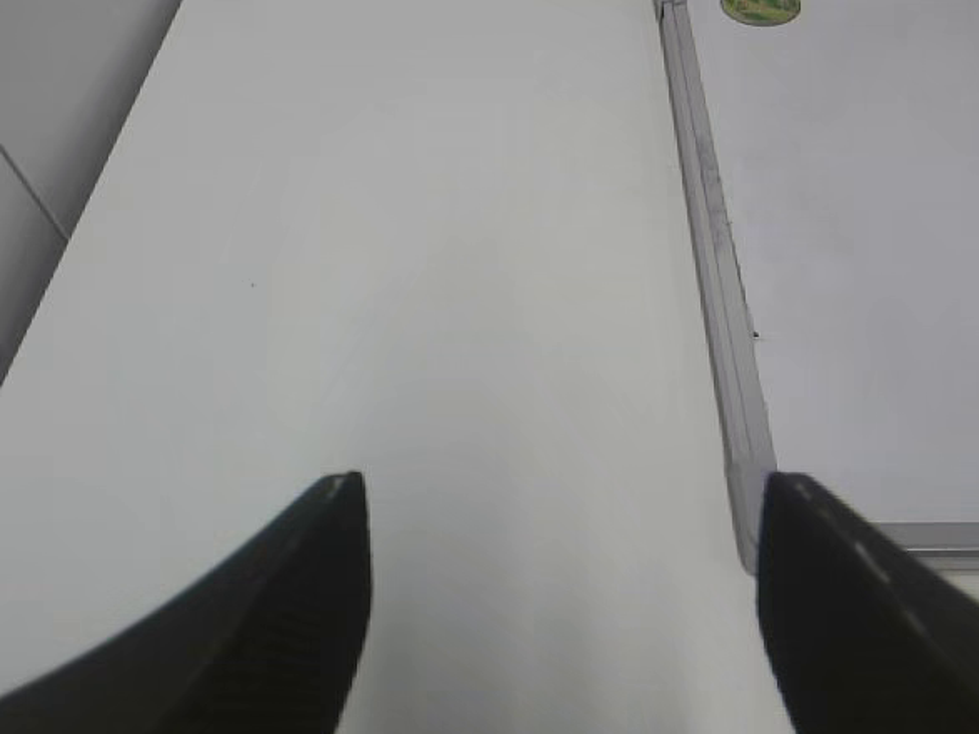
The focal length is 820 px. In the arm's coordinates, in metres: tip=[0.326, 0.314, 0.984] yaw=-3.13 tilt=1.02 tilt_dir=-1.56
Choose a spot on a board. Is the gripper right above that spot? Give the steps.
Board: pixel (868, 277)
Spot straight below the gripper: below the image
Offset right in the image ≈ 0.173 m
Offset up in the image ≈ 0.240 m
Image right, in the arm's axes = (cos(yaw), sin(yaw)) = (cos(-3.13), sin(-3.13)) = (-1.000, -0.012)
Image up, in the arm's axes = (-sin(yaw), cos(yaw)) = (0.012, -1.000)
Move = offset right × image right + offset up × image up = 0.173 × (-1.000, -0.012) + 0.240 × (0.012, -1.000) = (-0.170, -0.242) m
Target = tip + move = (0.326, 0.314) + (-0.170, -0.242) = (0.156, 0.072) m
Distance to move = √((-0.170)² + (-0.242)²) = 0.296 m
Lined up (within 0.02 m)? 0.296 ≥ 0.02, so no
